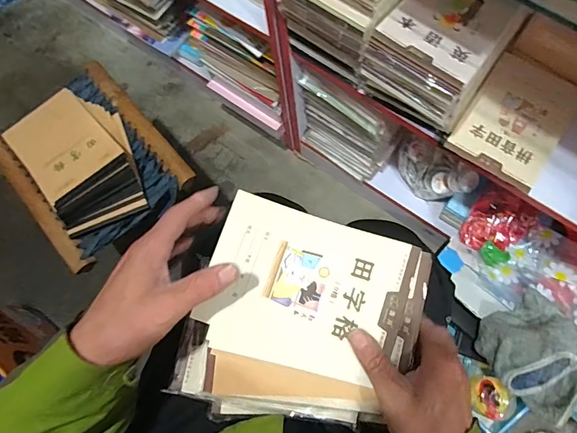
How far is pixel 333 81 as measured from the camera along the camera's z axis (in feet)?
2.254

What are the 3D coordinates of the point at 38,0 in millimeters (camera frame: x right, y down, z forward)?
(-726, -628, 1223)

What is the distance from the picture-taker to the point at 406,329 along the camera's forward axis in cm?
37.7

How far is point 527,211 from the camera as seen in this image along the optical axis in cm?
75.6

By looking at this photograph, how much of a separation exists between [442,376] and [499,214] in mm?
523

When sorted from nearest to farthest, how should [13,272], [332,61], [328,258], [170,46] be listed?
[328,258], [332,61], [170,46], [13,272]

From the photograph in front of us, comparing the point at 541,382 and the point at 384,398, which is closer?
the point at 384,398

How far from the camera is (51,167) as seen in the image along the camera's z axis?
2.186ft

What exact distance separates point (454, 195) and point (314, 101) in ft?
1.116

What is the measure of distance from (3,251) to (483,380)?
47.43 inches

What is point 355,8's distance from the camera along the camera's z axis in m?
0.492

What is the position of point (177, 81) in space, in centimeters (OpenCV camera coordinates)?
(-29.0, -35.5, 108.8)

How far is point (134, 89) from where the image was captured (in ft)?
3.712

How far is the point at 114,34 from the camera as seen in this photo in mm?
1175

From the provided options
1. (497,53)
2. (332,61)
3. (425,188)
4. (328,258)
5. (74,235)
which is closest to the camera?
(328,258)

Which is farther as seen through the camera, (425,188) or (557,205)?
(425,188)

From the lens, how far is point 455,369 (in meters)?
0.354

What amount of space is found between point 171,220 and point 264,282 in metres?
0.105

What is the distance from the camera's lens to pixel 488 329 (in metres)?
0.657

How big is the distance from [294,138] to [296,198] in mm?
141

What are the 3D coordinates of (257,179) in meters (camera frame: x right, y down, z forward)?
(-0.076, -0.090, 1.006)

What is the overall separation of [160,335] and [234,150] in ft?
2.527

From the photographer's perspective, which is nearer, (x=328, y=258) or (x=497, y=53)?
(x=328, y=258)
